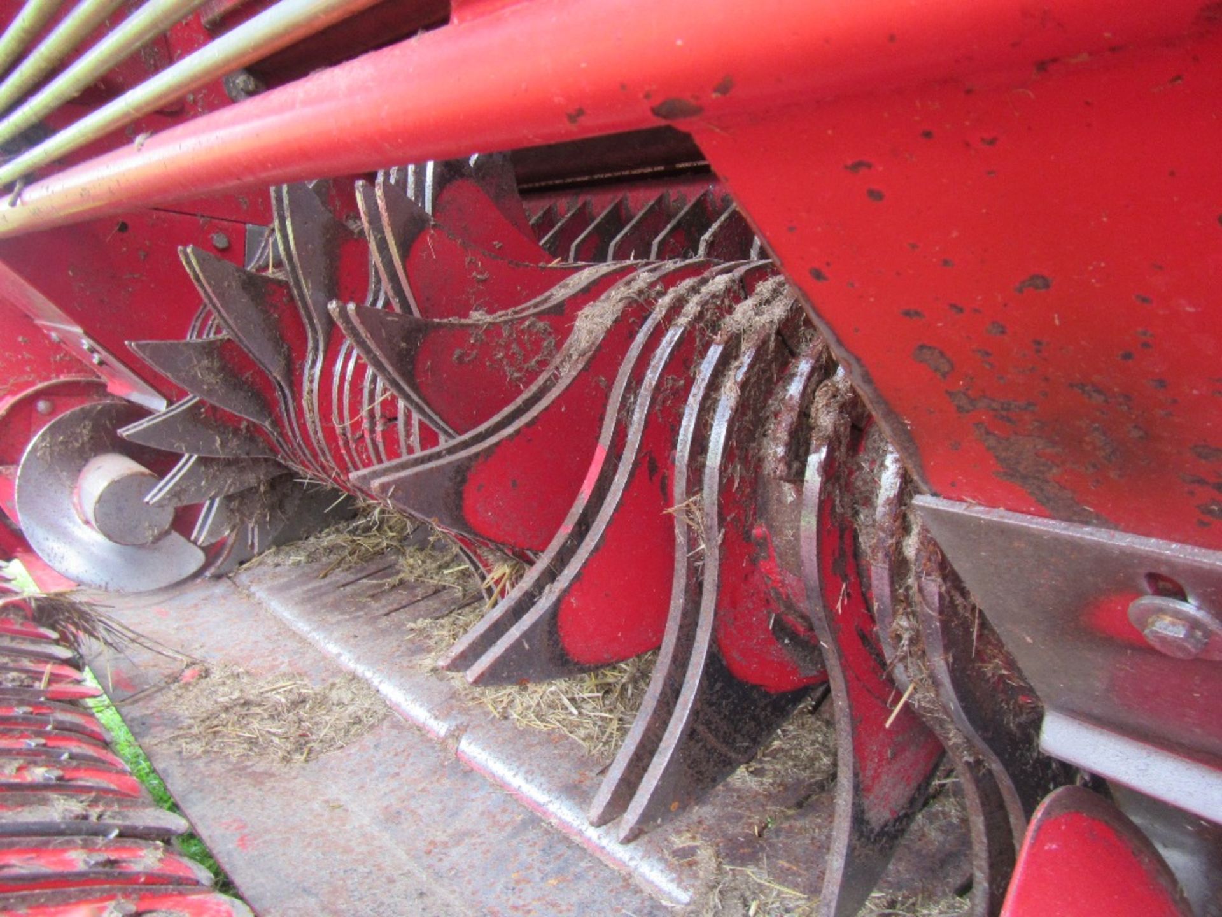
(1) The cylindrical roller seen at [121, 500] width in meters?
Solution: 0.11
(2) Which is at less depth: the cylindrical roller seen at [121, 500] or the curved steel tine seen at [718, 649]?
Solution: curved steel tine
